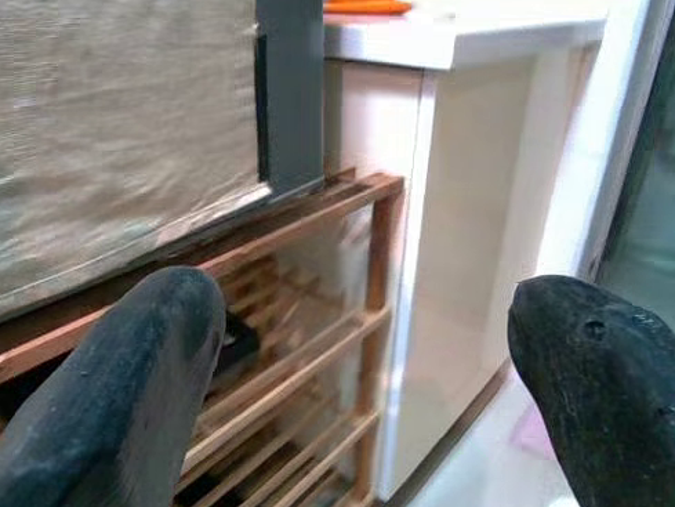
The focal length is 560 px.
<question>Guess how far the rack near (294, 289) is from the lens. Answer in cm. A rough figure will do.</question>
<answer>77 centimetres.</answer>
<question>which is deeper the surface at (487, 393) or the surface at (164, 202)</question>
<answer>The surface at (487, 393).</answer>
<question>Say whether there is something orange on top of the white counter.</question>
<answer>Yes, an orange object is partly visible on top of the counter.</answer>
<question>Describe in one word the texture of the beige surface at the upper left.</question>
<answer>Wrinkled</answer>
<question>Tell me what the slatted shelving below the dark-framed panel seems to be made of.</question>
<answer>It seems to be made of wood.</answer>
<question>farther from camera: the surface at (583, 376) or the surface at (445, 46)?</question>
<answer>The surface at (445, 46).</answer>
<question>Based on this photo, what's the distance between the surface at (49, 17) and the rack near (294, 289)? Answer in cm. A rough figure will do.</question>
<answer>51 centimetres.</answer>
